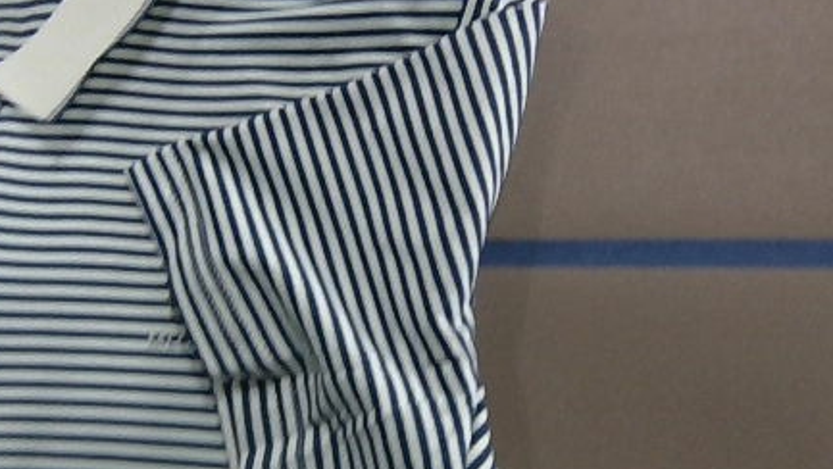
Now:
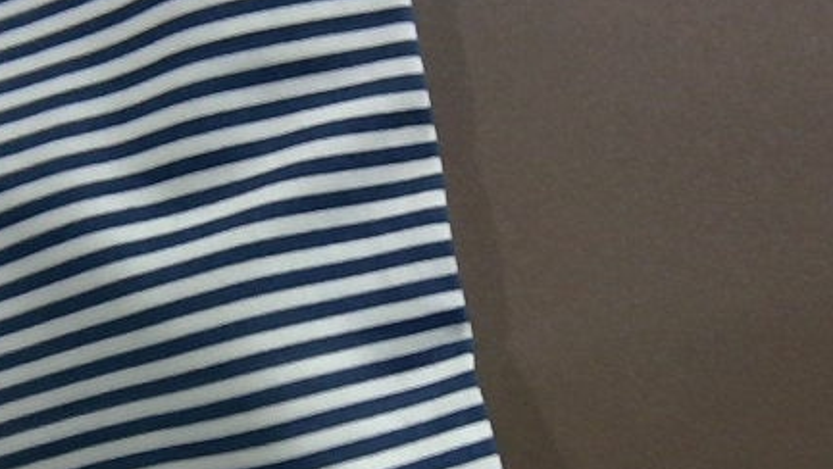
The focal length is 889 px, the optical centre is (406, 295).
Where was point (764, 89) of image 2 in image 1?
[742, 375]
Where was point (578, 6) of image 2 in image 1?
[651, 307]
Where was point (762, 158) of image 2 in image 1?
[735, 412]
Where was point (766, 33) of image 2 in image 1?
[748, 346]
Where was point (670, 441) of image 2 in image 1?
out of view
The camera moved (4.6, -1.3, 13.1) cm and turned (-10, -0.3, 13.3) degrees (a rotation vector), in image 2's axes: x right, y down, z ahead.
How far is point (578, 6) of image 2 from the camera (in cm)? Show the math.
Same point in image 1: (651, 307)
Lens distortion: small
Corrected for the turn = (651, 307) rotated by (10, 0.3, -13.3) degrees = (639, 93)
Shift in y = 93 - 6 = 87 px
Pixels from centre = 93 - 295 = -202 px
Depth = (focal length * move down - pixels from centre * move ahead) / shift = (889 * (-1.3) - (-202) * 13.1) / 87 = (-1155.7 - (-2646.2)) / 87 = 1490.5 / 87 = 17.1 cm
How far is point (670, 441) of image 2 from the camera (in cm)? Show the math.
Same point in image 1: out of view, so can't triangulate
Depth ≈ 16.1 cm
